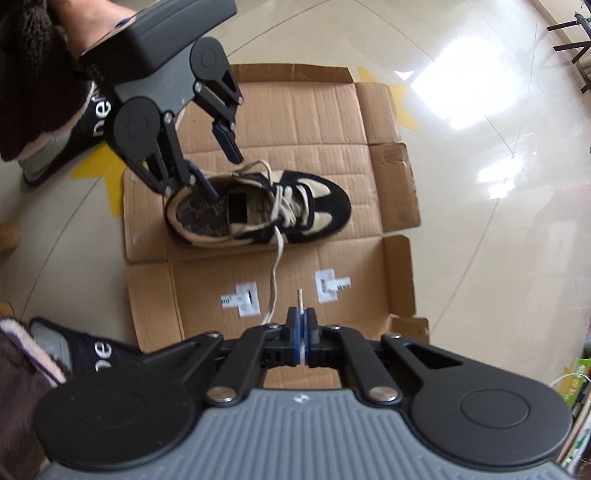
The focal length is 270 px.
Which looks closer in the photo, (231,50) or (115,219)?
(115,219)

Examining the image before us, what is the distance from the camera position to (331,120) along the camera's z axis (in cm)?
41.6

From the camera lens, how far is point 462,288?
0.466 meters

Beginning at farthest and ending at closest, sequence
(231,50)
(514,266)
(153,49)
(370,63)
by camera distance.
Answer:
(514,266), (370,63), (231,50), (153,49)

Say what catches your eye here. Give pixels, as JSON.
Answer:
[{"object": "grey lace", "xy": [275, 273]}]

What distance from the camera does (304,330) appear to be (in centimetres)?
11.0

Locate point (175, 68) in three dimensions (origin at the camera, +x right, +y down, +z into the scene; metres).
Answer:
(-0.097, -0.134, 0.157)

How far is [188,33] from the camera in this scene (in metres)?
0.106

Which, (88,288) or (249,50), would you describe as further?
(249,50)

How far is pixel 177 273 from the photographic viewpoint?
353mm

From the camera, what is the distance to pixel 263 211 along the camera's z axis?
1.097 ft

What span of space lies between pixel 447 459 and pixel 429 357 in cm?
4.2

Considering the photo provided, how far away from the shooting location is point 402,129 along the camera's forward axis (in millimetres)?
455

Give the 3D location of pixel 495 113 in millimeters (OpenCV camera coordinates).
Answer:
(510, -356, 536)

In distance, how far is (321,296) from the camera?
1.302ft

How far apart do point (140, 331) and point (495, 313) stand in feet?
2.205

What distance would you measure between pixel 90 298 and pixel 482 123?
868 millimetres

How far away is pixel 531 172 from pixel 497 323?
17.34 inches
